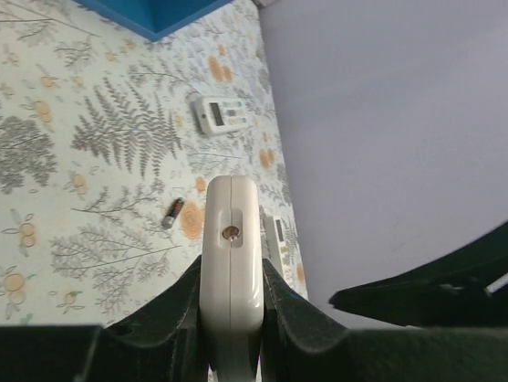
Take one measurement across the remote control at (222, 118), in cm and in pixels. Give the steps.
Actual size ≈ 4.7 cm
Edge pixels: (217, 98), (226, 132)
Apparent size = sqrt((226 - 217)^2 + (132 - 98)^2) = 35 px
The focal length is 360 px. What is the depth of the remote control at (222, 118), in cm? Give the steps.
Distance from the camera = focal length * actual size / apparent size = 360 * 4.7 / 35 = 48.3 cm
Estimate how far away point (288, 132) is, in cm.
80.2
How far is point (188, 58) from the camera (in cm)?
47.6
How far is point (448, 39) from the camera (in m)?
0.659
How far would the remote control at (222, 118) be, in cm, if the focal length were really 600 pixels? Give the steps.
Distance from the camera = focal length * actual size / apparent size = 600 * 4.7 / 35 = 80.6 cm
